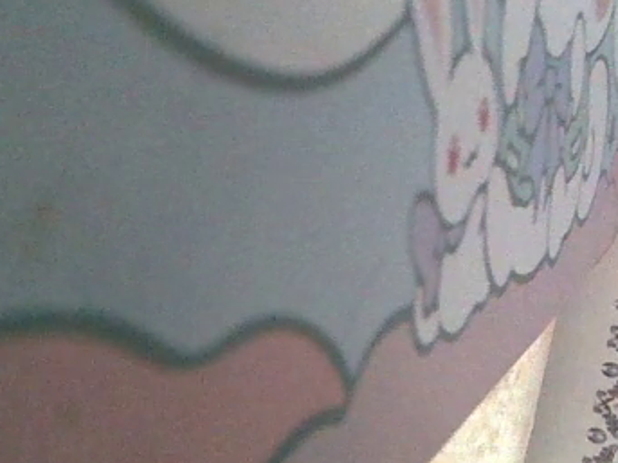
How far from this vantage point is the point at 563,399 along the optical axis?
65.7 cm

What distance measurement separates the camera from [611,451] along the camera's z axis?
63.0cm

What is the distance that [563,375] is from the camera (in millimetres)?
663

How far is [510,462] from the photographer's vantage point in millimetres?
535
